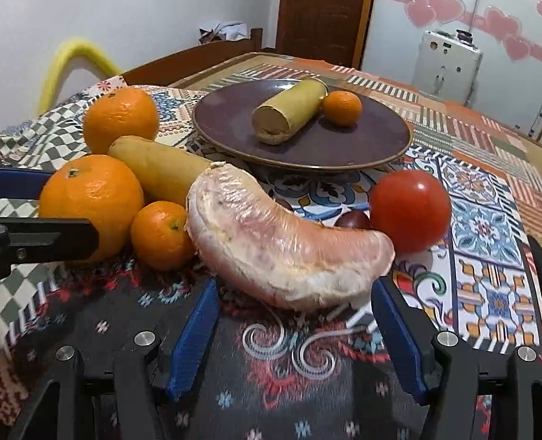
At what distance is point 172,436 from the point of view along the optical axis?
82mm

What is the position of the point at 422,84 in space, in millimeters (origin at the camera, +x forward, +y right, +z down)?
(1413, 887, -808)

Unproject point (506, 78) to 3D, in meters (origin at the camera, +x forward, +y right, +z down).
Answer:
(1.310, 1.591, -0.968)

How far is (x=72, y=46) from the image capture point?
880 mm

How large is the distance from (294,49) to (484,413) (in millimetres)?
2974

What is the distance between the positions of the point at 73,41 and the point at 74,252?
1.365 metres

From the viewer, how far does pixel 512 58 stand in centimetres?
120.1

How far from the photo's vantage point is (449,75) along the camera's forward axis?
4.161 ft

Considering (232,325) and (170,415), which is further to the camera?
(232,325)

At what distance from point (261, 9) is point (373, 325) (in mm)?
2878

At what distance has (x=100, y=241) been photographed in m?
0.120

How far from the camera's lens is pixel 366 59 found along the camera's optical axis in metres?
1.776

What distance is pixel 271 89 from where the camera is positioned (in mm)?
304

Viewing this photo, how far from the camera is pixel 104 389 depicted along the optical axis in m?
0.062

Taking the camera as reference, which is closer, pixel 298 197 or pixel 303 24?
pixel 298 197

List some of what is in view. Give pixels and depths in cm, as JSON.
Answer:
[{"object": "crosswise pomelo wedge", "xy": [288, 247], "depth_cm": 12.3}]

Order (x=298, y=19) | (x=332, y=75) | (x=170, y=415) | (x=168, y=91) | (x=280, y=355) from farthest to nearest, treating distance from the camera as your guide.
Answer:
(x=298, y=19) > (x=332, y=75) > (x=168, y=91) > (x=280, y=355) > (x=170, y=415)

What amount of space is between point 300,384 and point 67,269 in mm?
136
